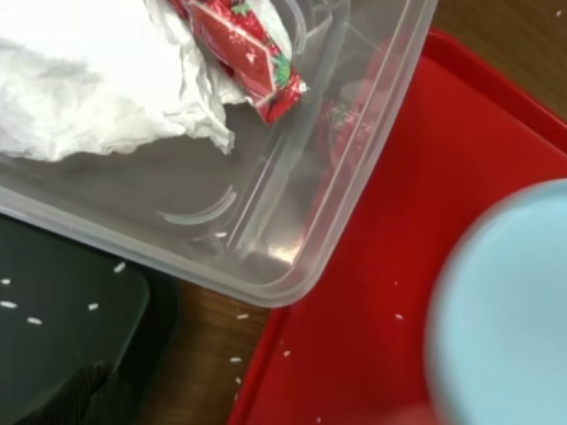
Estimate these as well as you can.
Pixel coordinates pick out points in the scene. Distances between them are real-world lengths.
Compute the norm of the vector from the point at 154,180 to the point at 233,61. 72 millimeters
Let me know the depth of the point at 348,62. 276 millimeters
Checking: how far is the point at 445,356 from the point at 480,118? 167 millimeters
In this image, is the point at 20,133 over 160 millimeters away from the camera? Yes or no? yes
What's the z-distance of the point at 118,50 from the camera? 225 millimeters
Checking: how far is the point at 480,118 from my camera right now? 332 millimeters
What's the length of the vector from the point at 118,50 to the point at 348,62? 119 millimeters
